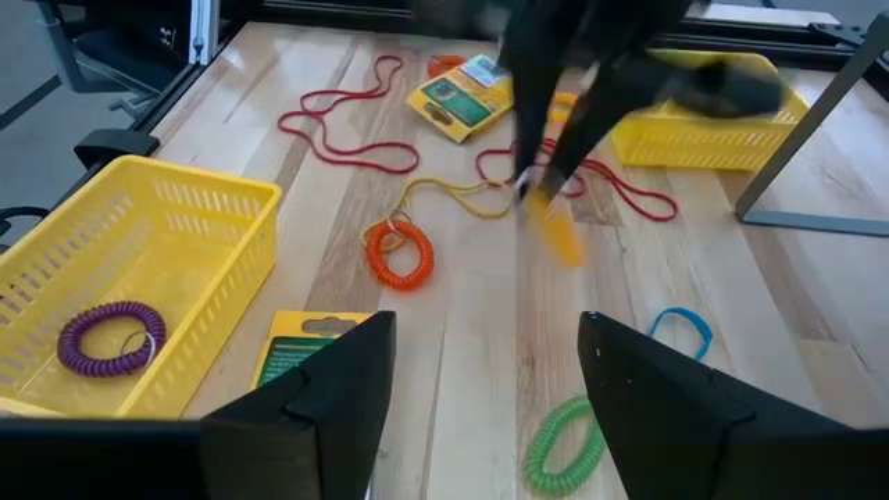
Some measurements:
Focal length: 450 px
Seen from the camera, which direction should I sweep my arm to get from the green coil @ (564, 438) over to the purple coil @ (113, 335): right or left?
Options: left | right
left
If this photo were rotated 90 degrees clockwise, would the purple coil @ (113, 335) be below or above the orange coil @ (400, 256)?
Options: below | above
above
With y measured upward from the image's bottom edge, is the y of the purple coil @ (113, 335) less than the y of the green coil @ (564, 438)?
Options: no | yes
no
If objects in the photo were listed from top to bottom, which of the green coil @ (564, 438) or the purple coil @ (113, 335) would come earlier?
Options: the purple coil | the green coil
the purple coil
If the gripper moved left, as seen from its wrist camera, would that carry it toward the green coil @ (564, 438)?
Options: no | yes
no
